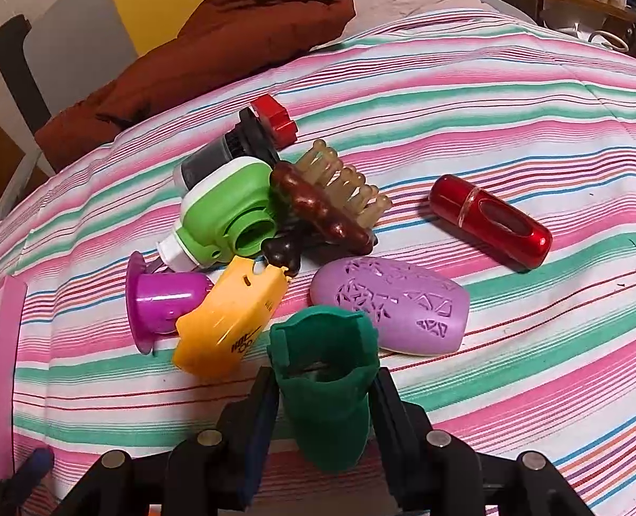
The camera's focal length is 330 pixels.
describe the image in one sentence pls A black two-fingered gripper is at a dark green object on a striped bed cover, with a pile of colourful plastic items and a shiny red one lying nearby.
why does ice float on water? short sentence Ice is less dense than liquid water.
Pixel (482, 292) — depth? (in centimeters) approximately 15.2 cm
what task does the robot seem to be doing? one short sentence It seems to be picking up or putting down an item among a pile of small objects.
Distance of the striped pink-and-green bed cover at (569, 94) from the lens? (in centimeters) approximately 22.0 cm
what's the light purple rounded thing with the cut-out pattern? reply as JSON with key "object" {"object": "light purple rounded plastic item with a cut-out pattern"}
